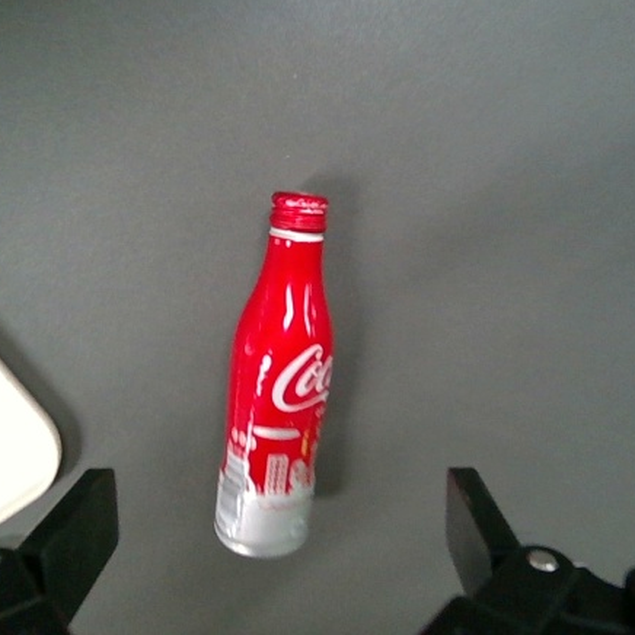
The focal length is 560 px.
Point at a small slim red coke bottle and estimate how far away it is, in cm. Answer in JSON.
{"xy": [280, 389], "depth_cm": 25.7}
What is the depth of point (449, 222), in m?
0.300
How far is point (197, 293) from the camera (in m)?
0.305
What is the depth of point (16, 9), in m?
0.276
